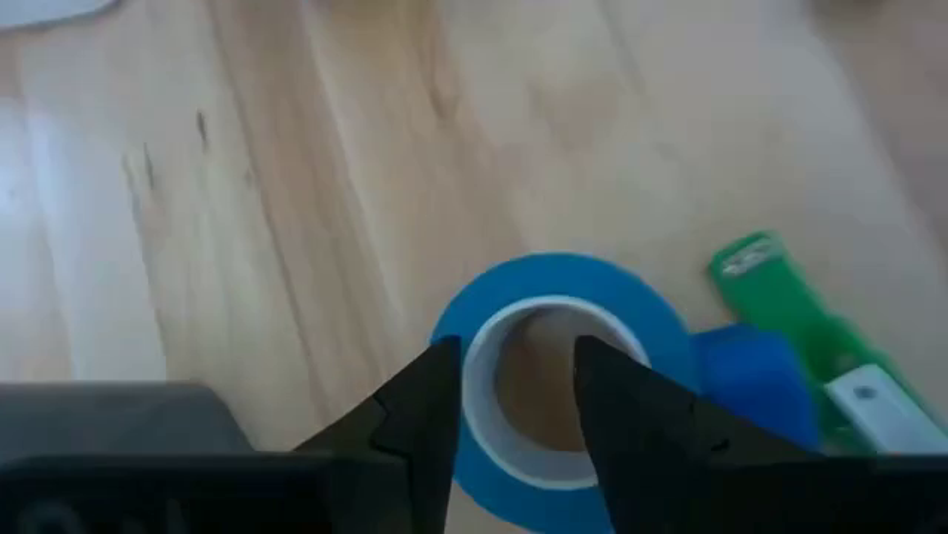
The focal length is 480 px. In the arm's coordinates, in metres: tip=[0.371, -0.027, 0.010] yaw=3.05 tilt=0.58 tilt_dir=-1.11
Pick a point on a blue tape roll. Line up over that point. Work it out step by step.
Blue tape roll: pixel (571, 275)
Where the gripper would land: (540, 352)
Offset right in the picture ≈ 0.012 m
Offset up in the picture ≈ 0.017 m
Picture right, in the arm's axes = (cos(yaw), sin(yaw)) = (cos(3.05), sin(3.05)) = (-0.996, 0.091)
Picture up, in the arm's axes = (-sin(yaw), cos(yaw)) = (-0.091, -0.996)
Move = offset right * picture right + offset up * picture up = 0.012 * (-0.996, 0.091) + 0.017 * (-0.091, -0.996) = (-0.013, -0.016) m
Target = tip + move = (0.371, -0.027) + (-0.013, -0.016) = (0.358, -0.043) m
Distance to move = sqrt((-0.013)^2 + (-0.016)^2) = 0.021 m
Lined up before the move (within 0.02 m)? 0.021 >= 0.02, so no
